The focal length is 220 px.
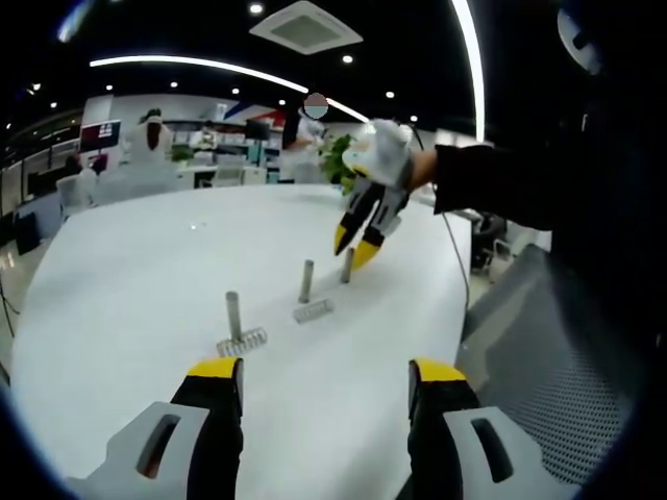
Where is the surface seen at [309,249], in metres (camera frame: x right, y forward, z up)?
(-0.047, 0.466, 0.019)

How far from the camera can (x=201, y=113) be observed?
11.004ft

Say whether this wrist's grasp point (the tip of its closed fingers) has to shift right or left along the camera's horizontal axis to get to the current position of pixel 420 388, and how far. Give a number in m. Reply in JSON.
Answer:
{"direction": "right", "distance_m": 0.037}

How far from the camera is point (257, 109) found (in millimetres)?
4097

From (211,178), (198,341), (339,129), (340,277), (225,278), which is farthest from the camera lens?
(339,129)

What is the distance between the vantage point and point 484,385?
0.17 metres

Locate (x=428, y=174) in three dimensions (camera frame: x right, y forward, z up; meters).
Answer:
(0.140, 0.279, 0.120)

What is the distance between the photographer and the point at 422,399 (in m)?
0.07

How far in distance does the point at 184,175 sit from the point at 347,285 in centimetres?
287.2

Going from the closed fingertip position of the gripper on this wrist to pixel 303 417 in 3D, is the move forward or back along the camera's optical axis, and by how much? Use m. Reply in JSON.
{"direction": "forward", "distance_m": 0.029}

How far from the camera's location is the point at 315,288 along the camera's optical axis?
332 mm

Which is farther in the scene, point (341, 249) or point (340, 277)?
point (340, 277)

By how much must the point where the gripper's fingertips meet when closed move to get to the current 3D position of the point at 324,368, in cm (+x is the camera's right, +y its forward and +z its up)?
(-1.0, 8.3, -5.0)

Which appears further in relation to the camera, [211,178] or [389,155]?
[211,178]

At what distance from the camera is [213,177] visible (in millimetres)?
2555

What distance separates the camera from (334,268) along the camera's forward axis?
15.89 inches

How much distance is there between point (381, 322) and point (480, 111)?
4421 mm

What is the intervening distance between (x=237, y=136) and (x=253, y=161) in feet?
2.78

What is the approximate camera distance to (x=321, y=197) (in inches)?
45.18

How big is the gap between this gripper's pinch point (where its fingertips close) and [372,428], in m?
0.09

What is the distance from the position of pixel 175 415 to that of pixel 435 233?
95.2cm

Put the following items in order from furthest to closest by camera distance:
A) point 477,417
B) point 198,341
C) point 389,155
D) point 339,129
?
point 339,129
point 389,155
point 198,341
point 477,417

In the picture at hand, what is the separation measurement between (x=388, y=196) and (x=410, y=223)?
0.72m

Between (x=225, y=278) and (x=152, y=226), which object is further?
(x=152, y=226)

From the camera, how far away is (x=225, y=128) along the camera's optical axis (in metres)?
3.76

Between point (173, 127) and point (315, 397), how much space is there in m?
5.06

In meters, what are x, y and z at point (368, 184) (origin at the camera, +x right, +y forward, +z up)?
(0.054, 0.303, 0.106)
